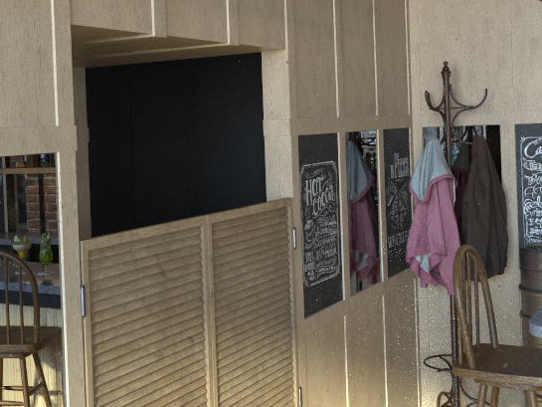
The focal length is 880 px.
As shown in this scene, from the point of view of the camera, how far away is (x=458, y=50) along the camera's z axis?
4.90 m

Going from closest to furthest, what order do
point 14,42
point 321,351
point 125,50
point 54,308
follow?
1. point 14,42
2. point 54,308
3. point 125,50
4. point 321,351

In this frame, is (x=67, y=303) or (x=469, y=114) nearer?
(x=67, y=303)

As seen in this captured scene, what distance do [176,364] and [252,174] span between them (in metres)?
2.10

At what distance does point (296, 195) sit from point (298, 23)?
726 millimetres

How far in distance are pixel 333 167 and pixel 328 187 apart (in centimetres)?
11

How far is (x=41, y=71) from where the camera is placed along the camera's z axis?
7.40ft

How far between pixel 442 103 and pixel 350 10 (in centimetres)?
79

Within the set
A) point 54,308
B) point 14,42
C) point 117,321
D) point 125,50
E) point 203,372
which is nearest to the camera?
point 14,42

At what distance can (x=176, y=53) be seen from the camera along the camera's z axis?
11.5 ft

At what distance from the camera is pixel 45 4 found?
89.1 inches

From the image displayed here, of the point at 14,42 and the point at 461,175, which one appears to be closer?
the point at 14,42

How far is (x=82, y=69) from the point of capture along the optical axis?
405 cm

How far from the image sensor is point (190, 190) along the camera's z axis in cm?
506

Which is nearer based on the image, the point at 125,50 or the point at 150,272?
the point at 150,272

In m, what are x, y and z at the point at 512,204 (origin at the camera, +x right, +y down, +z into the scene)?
(1.26, 0.00, 4.86)

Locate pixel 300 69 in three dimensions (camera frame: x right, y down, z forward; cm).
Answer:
(12, -57, 373)

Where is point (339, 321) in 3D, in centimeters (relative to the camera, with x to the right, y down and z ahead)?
(31, 53, 413)

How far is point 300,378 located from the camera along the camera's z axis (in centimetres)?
373

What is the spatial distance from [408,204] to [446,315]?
0.65 metres

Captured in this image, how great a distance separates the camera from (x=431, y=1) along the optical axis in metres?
4.94

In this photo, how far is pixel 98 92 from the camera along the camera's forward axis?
491cm

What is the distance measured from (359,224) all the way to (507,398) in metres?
1.40
